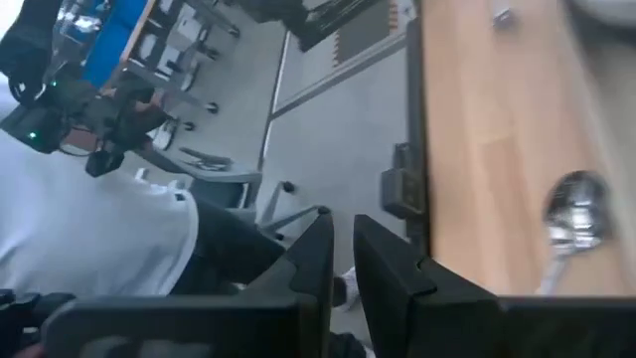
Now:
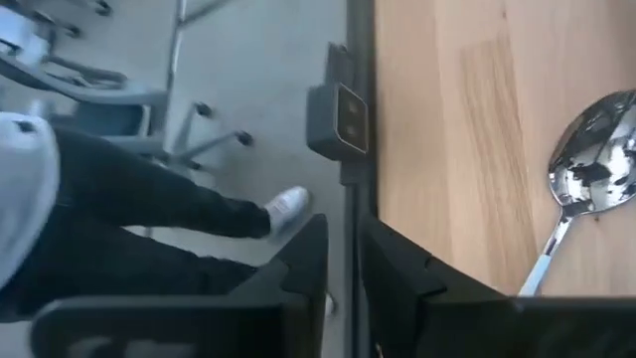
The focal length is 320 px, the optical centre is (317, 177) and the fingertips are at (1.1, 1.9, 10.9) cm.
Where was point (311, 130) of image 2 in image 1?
[384, 198]
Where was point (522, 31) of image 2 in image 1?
[525, 133]
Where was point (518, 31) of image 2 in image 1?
[523, 133]
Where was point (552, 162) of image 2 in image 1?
[544, 216]
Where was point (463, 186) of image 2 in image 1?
[490, 234]
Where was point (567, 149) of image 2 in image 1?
[552, 208]
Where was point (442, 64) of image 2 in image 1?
[473, 154]
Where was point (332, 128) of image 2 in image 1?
[398, 196]
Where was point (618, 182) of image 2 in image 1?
[588, 229]
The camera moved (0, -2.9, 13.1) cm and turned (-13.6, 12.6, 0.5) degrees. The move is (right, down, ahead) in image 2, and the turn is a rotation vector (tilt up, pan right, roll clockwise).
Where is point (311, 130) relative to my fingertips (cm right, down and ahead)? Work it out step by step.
In image 1: (384, 198)
Lens distortion: small
With the camera's turn undone = (384, 198) rotated by (13.6, -12.6, -0.5) degrees = (313, 121)
Shift in y = 121 − 130 = -9 px, too small to triangulate
Depth ≈ 22.1 cm
Right of the camera = (x − centre x) × depth ÷ focal length = (311 − 317) × 22.1 ÷ 320 = -0.4 cm
Down from the camera = (y − centre y) × depth ÷ focal length = (130 − 177) × 22.1 ÷ 320 = -3.2 cm
Offset = (right, down, depth) − fingertips = (-0.4, -3.2, 22.1) − (1.1, 1.9, 10.9) = (-1.5, -5.1, 11.2) cm
Between the fingers? no
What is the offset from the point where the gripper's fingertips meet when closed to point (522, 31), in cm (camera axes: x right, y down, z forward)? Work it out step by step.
In image 1: (525, 133)
Lens distortion: small
With the camera's turn undone = (525, 133) rotated by (13.6, -12.6, -0.5) degrees = (444, 59)
Shift in x = 444 − 522 = -78 px
Pixels from centre = 444 − 317 = 127 px
Depth = (focal length × move right − pixels from centre × move ahead) ÷ shift = (320 × 0 − 127 × 13.1) ÷ (-78) = (0 − 1663.7) ÷ (-78) = -1663.7 ÷ (-78) = 21.3 cm
Right of the camera ≈ 13.8 cm
Down from the camera ≈ -9.8 cm
Offset = (right, down, depth) − fingertips = (13.8, -9.8, 21.3) − (1.1, 1.9, 10.9) = (12.7, -11.7, 10.4) cm
Between the fingers? no
